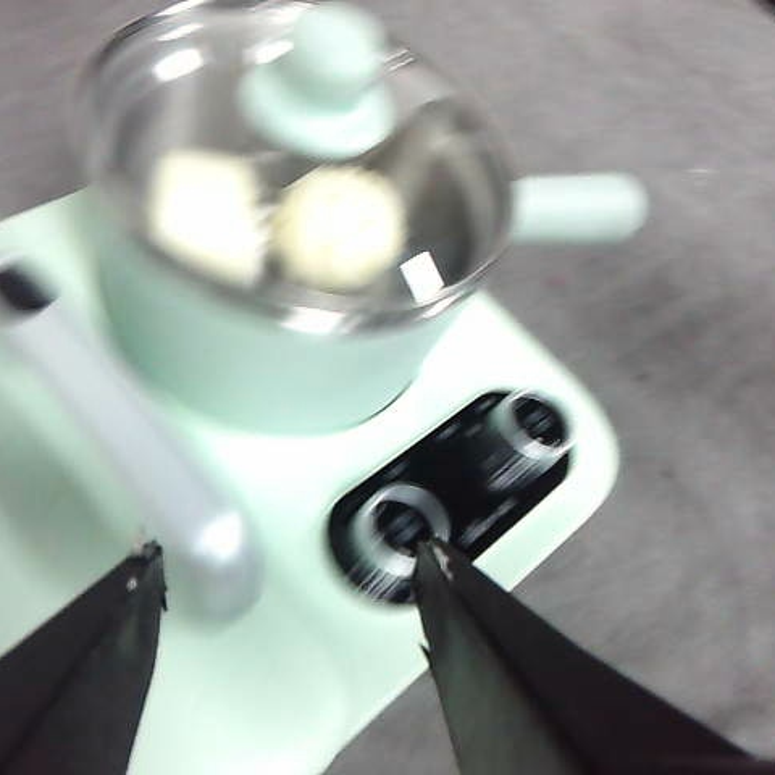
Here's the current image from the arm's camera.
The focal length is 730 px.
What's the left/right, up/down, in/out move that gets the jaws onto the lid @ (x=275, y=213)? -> 0.3 in to the left, 1.3 in up, 8.0 in forward
